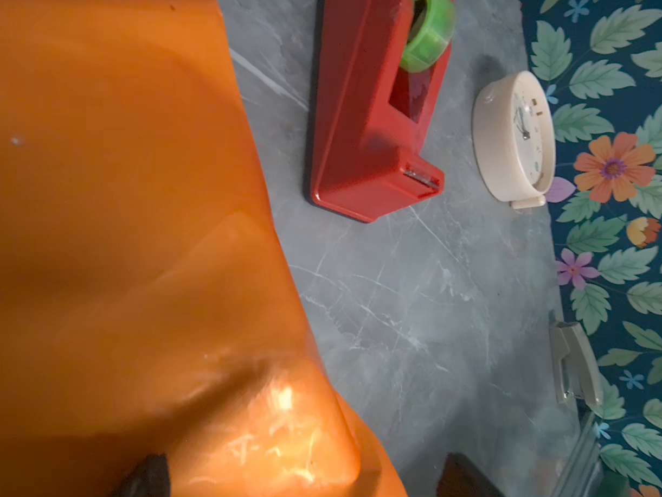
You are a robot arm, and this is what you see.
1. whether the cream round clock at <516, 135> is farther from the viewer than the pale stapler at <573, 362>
no
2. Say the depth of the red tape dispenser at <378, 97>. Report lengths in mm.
207 millimetres
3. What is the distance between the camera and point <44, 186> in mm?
79 millimetres
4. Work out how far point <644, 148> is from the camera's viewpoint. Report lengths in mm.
515 millimetres
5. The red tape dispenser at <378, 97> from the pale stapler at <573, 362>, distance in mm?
467 millimetres
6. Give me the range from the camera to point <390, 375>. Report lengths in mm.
275 millimetres
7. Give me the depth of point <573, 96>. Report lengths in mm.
553 millimetres
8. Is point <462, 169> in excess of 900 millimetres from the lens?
no
